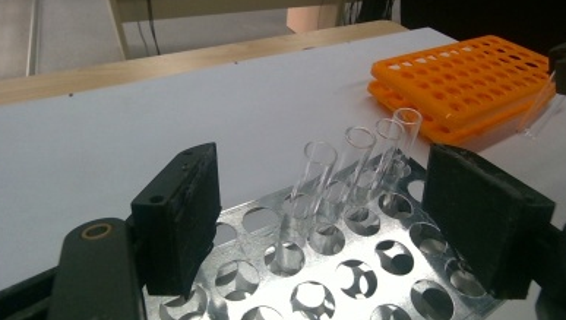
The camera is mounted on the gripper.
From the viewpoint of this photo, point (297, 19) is 215 centimetres away.
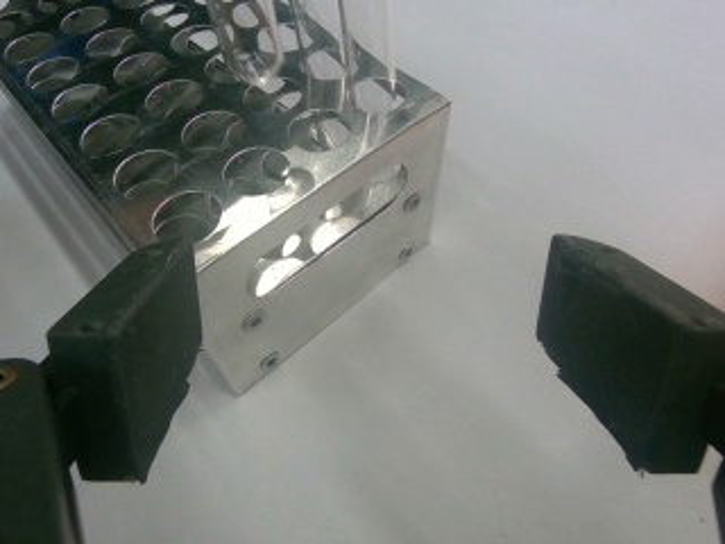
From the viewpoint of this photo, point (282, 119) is 15 centimetres away.
